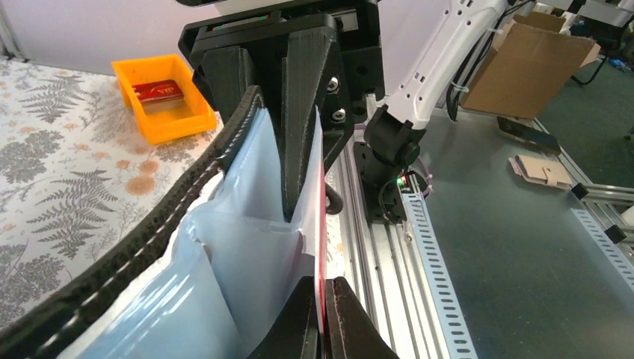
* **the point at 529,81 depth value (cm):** 81.6
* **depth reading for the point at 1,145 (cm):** 49.9
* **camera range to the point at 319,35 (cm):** 13.7
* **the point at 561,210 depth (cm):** 65.4
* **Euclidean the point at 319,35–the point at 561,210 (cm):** 72.8
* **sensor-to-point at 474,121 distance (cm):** 83.5
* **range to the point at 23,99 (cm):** 57.6
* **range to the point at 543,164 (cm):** 72.2
